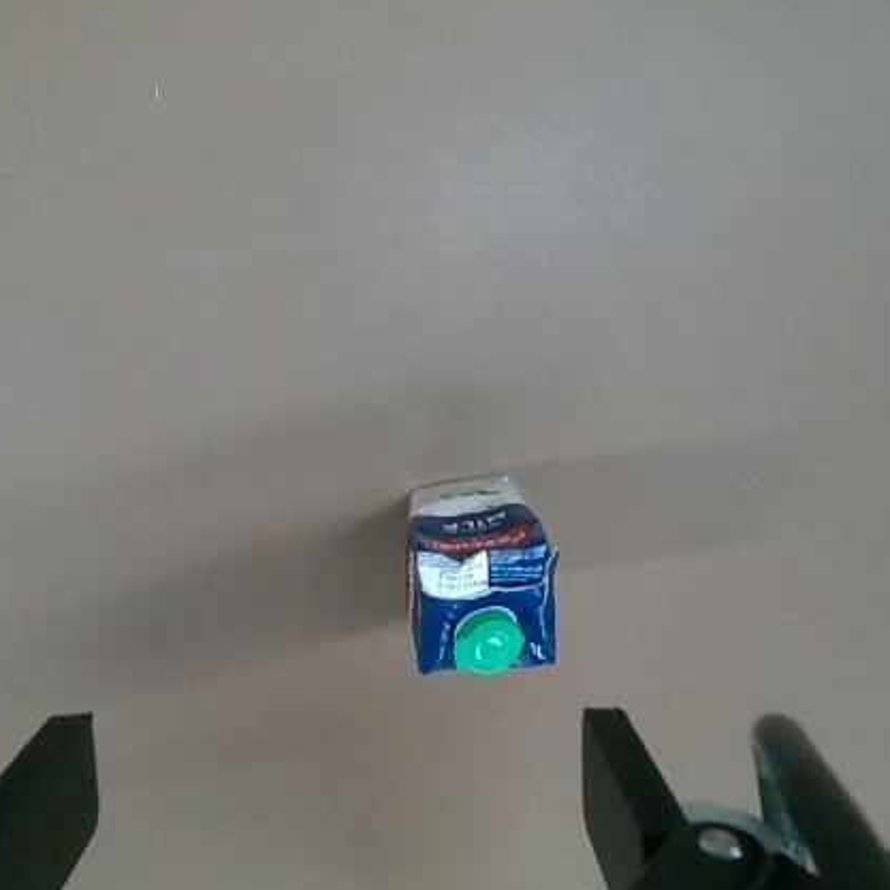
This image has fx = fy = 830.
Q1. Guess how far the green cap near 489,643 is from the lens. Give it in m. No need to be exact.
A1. around 0.40 metres

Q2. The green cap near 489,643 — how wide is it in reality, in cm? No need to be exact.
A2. around 3 centimetres

